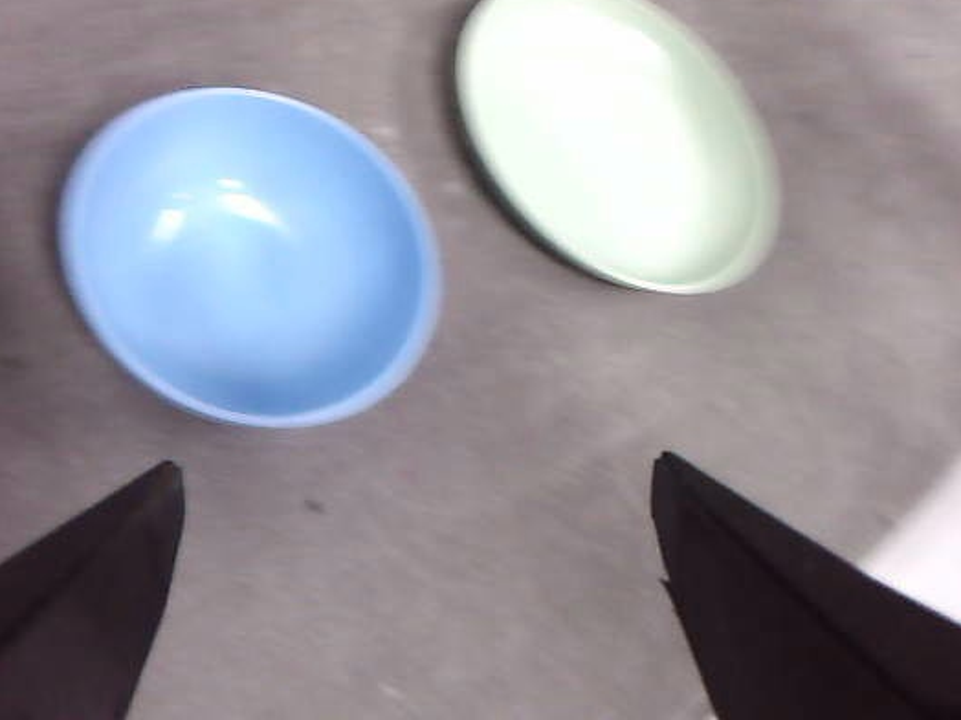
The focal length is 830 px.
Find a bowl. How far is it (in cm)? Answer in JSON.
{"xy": [250, 257], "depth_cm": 35.7}
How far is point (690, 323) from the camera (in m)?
0.457
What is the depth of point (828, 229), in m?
0.538
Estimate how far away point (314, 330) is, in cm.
35.0
